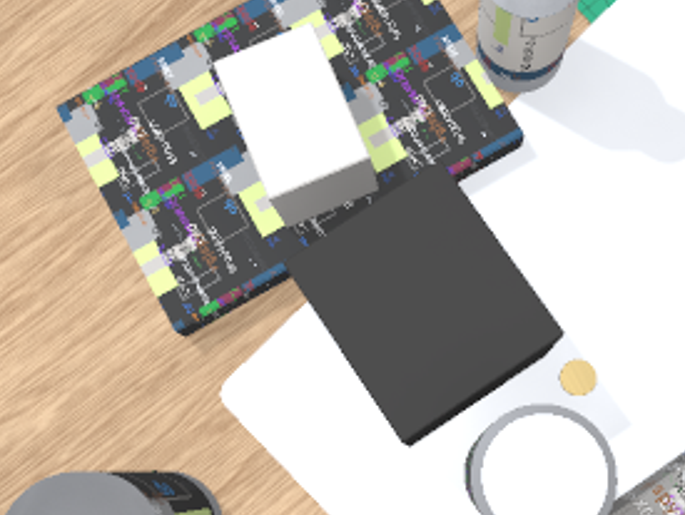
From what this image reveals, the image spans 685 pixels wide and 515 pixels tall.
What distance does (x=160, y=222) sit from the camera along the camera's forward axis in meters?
0.47

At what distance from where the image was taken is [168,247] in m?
0.46

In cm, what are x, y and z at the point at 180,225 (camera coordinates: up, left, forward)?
(1.6, 8.4, 46.4)

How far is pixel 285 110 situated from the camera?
1.374 ft

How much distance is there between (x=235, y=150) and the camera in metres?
0.47

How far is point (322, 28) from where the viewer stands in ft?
1.58

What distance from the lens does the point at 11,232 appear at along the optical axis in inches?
19.56

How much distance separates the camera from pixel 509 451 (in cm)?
30.4

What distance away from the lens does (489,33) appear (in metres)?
0.43
